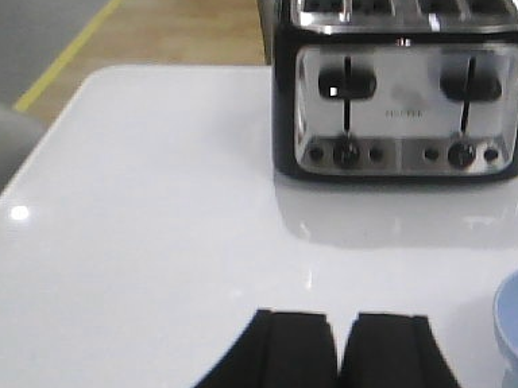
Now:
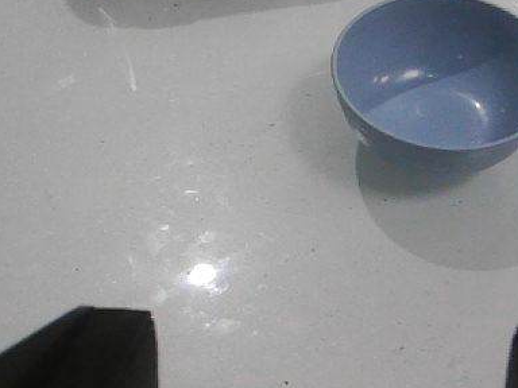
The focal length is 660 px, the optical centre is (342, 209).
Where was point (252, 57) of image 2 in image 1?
[421, 284]
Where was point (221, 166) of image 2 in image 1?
hidden
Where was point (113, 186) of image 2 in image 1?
hidden
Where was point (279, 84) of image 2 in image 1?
[441, 310]
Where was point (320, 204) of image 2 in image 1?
out of view
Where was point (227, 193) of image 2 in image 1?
out of view
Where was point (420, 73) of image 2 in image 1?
out of view
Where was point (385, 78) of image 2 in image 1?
out of view
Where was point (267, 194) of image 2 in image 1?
out of view
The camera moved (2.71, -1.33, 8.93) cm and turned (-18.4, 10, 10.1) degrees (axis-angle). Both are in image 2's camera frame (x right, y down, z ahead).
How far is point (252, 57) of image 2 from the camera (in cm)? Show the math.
In image 1: (421, 284)
Lens distortion: small
Corrected for the turn = (421, 284) rotated by (18.4, -10, -10.1) degrees = (298, 65)
Disparity in x = 298 - 252 = 46 px
Pixels from centre = 298 - 342 = -44 px
Depth = (focal length * move right - pixels from centre * move ahead) / disparity = (660 * 2.71 - (-44) * 8.93) / 46 = (1788.6 - (-392.92)) / 46 = 2181.52 / 46 = 47.4 cm
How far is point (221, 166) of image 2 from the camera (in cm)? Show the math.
In image 1: hidden, so can't triangulate
Depth ~ 41.7 cm
